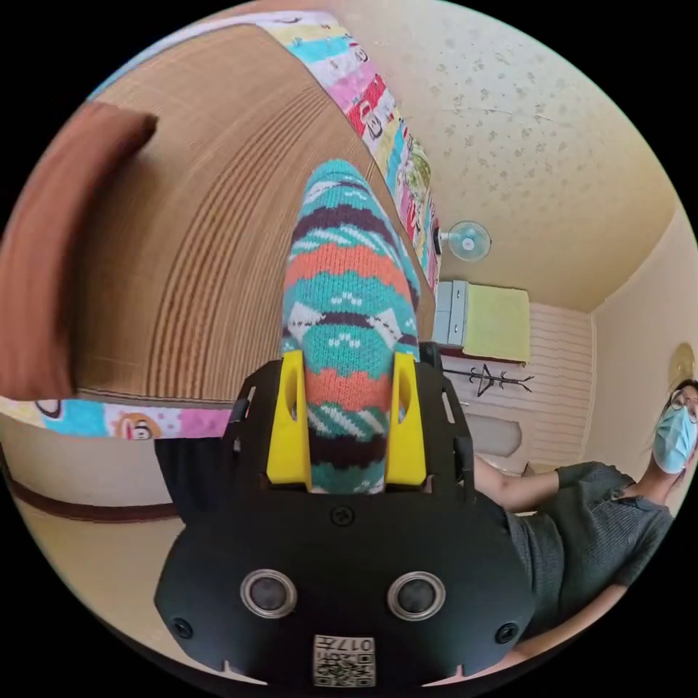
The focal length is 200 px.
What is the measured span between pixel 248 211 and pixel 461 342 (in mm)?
2377

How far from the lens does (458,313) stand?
2.166 meters

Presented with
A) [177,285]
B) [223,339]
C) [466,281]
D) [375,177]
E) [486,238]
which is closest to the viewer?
[177,285]

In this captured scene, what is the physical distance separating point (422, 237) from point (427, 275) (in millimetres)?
249

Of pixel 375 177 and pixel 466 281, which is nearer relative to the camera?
pixel 375 177

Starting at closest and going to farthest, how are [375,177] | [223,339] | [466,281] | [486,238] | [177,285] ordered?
[177,285], [223,339], [375,177], [486,238], [466,281]

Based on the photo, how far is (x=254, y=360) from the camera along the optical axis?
30.8cm

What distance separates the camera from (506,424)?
2.124 meters

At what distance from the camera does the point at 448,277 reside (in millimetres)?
2219

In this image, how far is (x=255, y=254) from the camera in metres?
0.272

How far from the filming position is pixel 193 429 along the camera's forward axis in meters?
0.231

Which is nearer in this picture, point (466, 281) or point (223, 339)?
point (223, 339)

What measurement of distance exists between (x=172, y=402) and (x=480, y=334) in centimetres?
264.9

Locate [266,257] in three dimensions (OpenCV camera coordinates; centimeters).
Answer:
(-13.8, -15.9, 28.9)

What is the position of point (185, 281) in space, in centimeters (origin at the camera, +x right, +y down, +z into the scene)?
(-21.1, -9.4, 19.5)

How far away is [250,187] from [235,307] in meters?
0.191

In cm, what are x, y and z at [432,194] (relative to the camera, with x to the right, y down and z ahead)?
(57.5, -115.5, 112.3)

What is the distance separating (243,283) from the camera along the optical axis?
269 millimetres

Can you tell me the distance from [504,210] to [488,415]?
2357 mm

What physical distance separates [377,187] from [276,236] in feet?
1.545

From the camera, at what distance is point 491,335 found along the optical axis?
209.9 cm

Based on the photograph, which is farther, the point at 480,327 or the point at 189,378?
the point at 480,327

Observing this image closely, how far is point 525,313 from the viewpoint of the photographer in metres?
1.893
